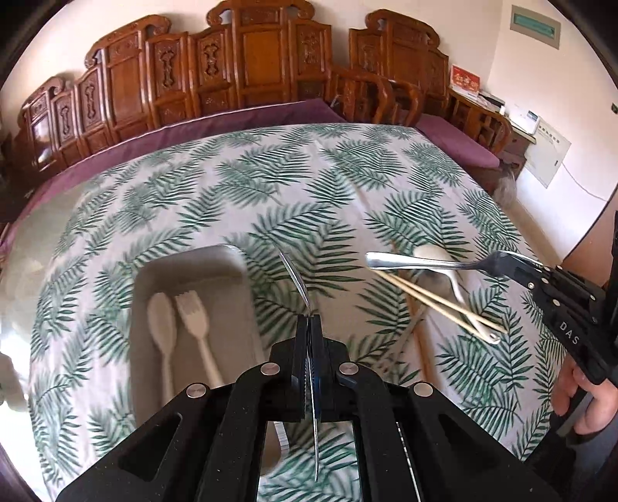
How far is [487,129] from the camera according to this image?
2.872 ft

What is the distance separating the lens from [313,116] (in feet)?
2.818

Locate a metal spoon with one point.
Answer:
[294,272]

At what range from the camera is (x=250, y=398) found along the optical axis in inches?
2.55

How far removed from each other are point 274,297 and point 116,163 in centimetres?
96.0

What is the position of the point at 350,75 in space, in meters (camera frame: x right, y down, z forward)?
(0.170, -0.758, 0.732)

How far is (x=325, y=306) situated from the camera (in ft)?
0.827

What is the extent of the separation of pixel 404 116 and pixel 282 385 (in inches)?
37.77

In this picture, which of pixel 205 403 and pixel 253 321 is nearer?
pixel 205 403

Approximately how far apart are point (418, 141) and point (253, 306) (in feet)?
2.013

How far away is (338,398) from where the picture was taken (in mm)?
72

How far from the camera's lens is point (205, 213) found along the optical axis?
1.068 feet

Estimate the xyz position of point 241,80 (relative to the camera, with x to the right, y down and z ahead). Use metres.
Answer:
(-0.319, -0.869, 0.853)

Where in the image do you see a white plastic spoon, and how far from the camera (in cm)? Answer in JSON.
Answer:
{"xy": [162, 324], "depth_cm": 20.7}

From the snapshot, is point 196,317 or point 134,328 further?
point 196,317

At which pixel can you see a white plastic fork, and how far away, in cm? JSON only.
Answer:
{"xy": [195, 328], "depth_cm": 21.9}

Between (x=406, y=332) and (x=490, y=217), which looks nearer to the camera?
(x=406, y=332)

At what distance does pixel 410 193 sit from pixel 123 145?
1.211 metres

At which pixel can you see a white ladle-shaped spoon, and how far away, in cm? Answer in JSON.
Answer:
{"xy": [429, 251], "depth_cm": 28.4}

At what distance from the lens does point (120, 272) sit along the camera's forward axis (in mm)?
259

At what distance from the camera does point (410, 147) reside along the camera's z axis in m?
0.513
